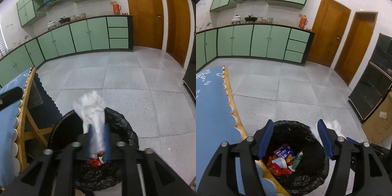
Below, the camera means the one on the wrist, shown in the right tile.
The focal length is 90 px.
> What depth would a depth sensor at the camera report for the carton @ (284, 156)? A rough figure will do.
0.44 metres.
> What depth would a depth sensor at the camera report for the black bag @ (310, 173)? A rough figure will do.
0.29 metres.
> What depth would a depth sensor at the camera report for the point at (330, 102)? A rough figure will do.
1.19 metres.
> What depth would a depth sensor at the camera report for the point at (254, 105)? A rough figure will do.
0.85 metres.
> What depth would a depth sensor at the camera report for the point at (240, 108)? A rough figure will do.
0.77 metres.
